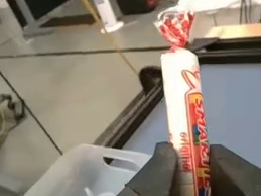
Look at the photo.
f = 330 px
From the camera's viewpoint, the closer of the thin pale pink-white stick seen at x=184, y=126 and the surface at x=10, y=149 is the thin pale pink-white stick seen at x=184, y=126.
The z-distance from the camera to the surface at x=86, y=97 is 2.84 metres.
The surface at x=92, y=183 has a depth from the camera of 0.44 metres.
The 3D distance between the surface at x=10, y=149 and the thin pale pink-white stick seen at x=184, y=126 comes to 2.62 metres.
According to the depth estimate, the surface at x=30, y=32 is 5.08 metres from the camera.
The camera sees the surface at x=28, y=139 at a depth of 2.57 metres.
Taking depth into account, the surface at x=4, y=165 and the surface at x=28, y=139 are 0.27 metres apart.
